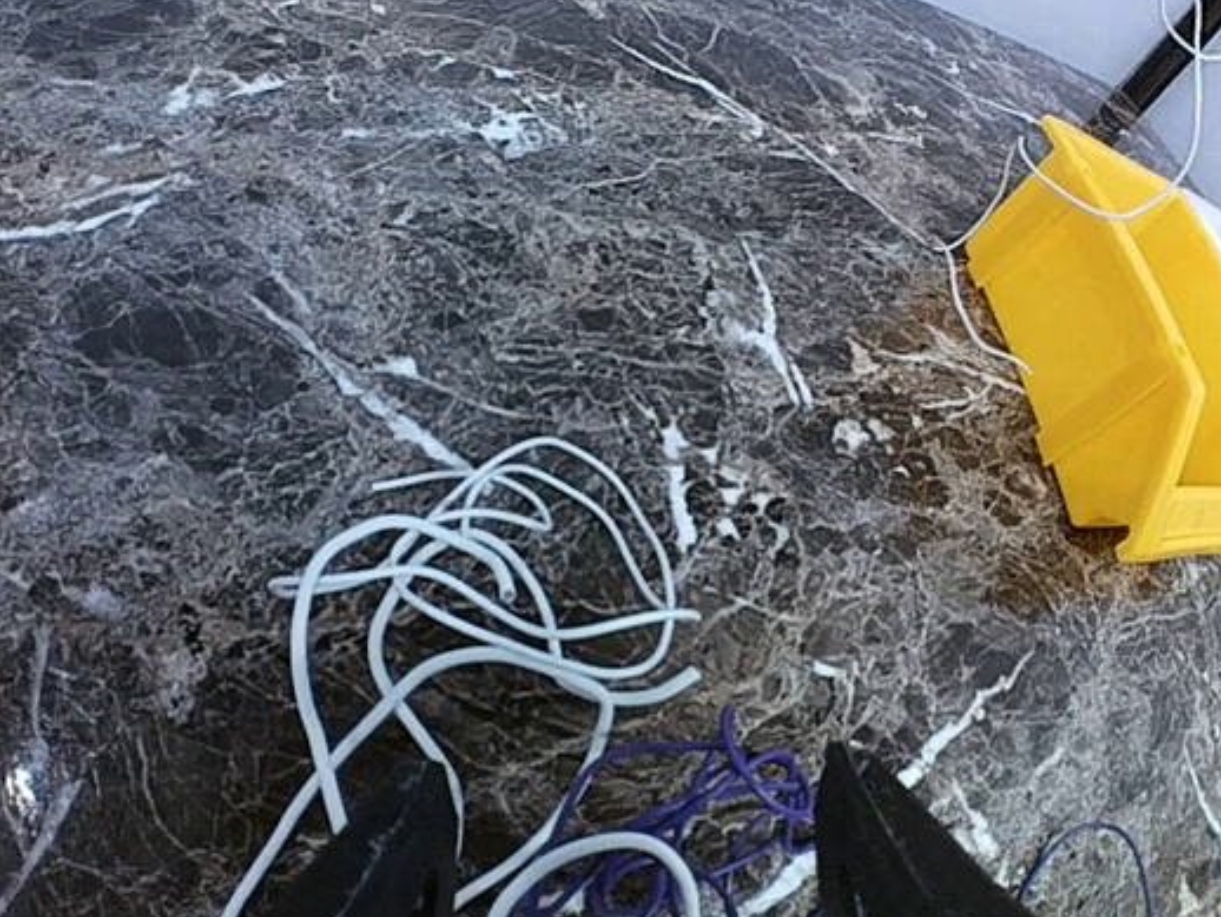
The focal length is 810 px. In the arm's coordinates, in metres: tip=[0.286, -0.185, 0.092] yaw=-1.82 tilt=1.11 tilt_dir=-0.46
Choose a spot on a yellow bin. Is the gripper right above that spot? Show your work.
Yellow bin: at (1165, 399)
Spot straight below the gripper: (489, 836)
Gap right in the picture ~ 0.204 m
Gap up in the picture ~ 0.120 m
Picture right, in the arm's axes = (cos(yaw), sin(yaw)) = (cos(-1.82), sin(-1.82)) = (-0.247, -0.969)
Picture up, in the arm's axes = (-sin(yaw), cos(yaw)) = (0.969, -0.247)
Move = gap right * picture right + gap up * picture up = 0.204 * (-0.247, -0.969) + 0.120 * (0.969, -0.247) = (0.066, -0.227) m
Target = tip + move = (0.286, -0.185) + (0.066, -0.227) = (0.352, -0.412) m
Length of the move = sqrt(0.066**2 + (-0.227)**2) = 0.236 m
Lined up (within 0.02 m)? 0.236 >= 0.02, so no
